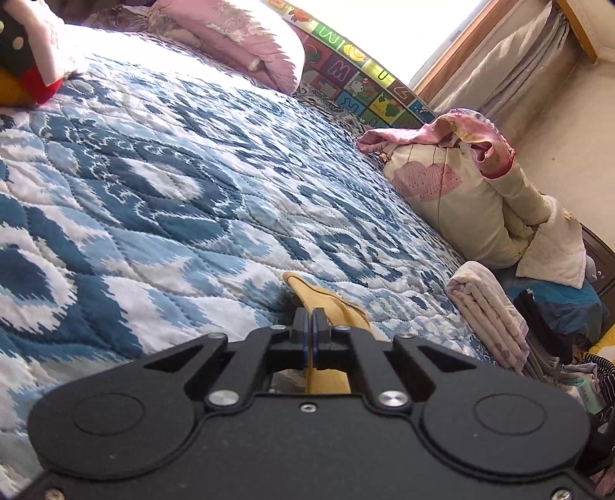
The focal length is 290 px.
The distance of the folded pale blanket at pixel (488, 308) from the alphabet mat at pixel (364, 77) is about 55 inches.
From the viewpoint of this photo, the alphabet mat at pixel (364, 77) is 53 inches away.
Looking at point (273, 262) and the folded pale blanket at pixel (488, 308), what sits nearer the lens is point (273, 262).
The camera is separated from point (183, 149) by 10 inches.
